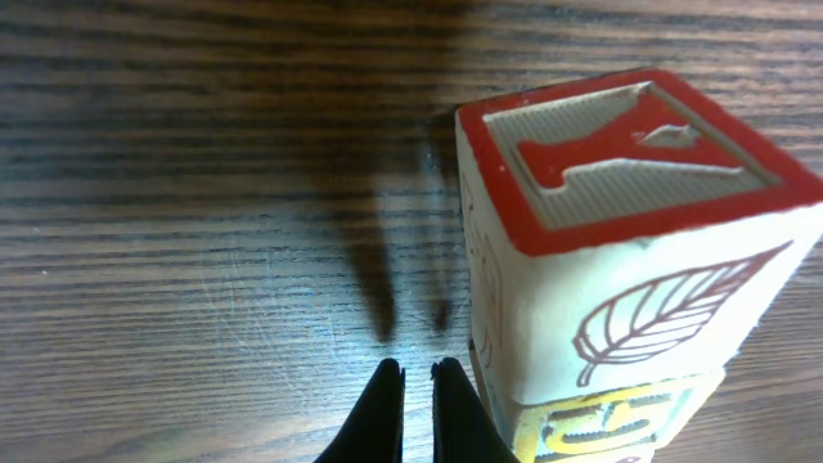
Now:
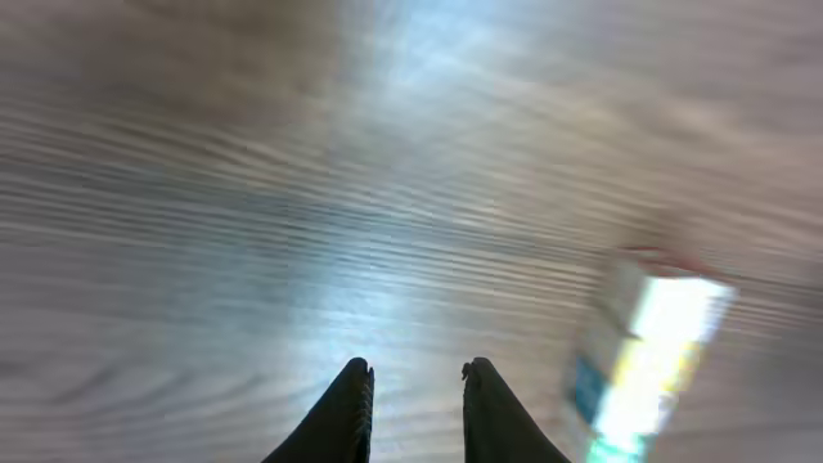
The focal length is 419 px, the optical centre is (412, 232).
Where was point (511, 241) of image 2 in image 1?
[82, 136]
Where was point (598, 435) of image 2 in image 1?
out of view
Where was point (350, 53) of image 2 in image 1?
out of view
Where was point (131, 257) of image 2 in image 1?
out of view
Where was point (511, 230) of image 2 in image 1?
[46, 102]
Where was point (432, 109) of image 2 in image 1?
out of view
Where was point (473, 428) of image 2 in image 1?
on the gripper
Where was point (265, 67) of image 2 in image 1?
out of view
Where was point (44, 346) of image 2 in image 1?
out of view
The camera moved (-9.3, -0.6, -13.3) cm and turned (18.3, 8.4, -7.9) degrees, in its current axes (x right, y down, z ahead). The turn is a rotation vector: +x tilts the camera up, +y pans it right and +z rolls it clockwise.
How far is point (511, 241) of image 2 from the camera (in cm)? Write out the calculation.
In image 1: (82, 136)
Lens distortion: small
Corrected for the turn = (82, 136) rotated by (-18.3, -8.4, 7.9) degrees = (-4, 215)
Shift in x = -4 - 511 = -515 px
Pixels from centre = -4 - 412 = -416 px
Depth = (focal length · move right - pixels from centre · move ahead) / shift = (419 · (-9.3) - (-416) · (-13.3)) / (-515) = (-3896.7 - 5532.8) / (-515) = -9429.5 / (-515) = 18.3 cm
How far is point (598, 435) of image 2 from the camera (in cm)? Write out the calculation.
In image 1: out of view, so can't triangulate
Depth ≈ 20.9 cm
